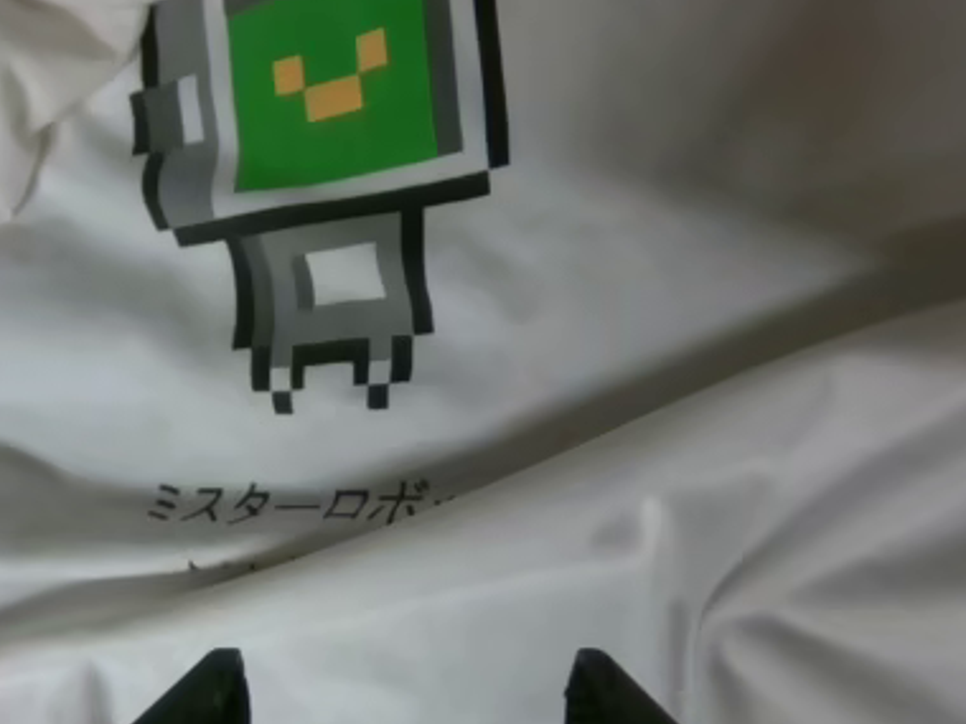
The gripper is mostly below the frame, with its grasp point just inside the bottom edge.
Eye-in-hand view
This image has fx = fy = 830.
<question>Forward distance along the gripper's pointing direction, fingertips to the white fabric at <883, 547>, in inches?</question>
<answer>3.1 in</answer>
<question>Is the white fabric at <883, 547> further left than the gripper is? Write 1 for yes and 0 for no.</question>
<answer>0</answer>
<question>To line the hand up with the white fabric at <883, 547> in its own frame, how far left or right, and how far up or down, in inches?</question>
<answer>right by 4.0 in, down by 1.1 in</answer>
